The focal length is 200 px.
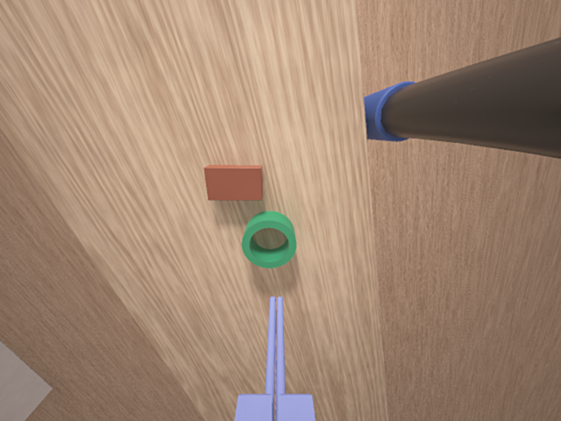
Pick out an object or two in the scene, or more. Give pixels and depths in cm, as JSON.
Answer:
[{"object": "block", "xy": [234, 181], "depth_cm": 35.4}]

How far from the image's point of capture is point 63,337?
151.0cm

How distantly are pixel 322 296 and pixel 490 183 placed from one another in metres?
1.303

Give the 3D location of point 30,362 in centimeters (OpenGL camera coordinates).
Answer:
(-200.5, -121.9, -160.7)

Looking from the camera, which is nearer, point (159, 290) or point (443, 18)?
point (159, 290)

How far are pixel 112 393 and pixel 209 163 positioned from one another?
2588mm

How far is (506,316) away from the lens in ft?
4.960

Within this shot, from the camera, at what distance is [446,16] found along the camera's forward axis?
853 millimetres

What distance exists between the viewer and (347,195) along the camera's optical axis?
0.399 meters

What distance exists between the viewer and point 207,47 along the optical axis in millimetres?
308

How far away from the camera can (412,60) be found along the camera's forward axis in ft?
2.980

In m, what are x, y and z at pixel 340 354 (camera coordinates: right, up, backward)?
(0.172, -0.413, -0.574)

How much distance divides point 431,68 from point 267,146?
1.056 metres

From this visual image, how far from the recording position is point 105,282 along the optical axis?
133.3cm

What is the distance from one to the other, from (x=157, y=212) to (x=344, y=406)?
84.2 centimetres

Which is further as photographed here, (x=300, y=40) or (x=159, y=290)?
(x=159, y=290)

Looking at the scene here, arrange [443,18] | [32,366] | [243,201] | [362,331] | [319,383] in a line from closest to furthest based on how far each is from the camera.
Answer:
1. [243,201]
2. [362,331]
3. [319,383]
4. [443,18]
5. [32,366]

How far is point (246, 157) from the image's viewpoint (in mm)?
369
